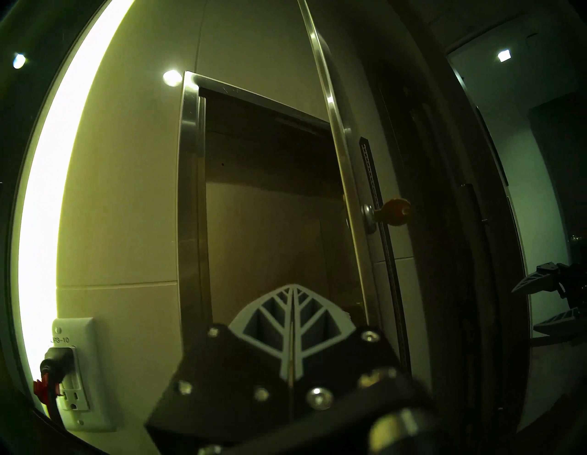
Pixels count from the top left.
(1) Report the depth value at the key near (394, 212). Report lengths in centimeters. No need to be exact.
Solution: ~14 centimeters
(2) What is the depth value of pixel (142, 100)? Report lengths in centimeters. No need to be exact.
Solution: ~26 centimeters
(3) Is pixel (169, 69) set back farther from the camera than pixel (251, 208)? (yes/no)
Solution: no
